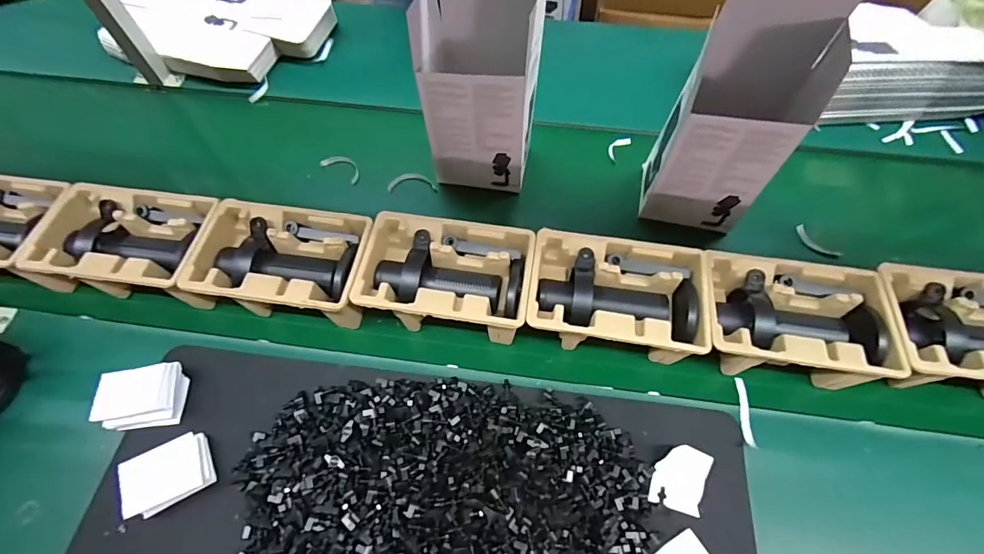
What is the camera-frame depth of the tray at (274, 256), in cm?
63.9
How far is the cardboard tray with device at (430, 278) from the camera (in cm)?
62.1
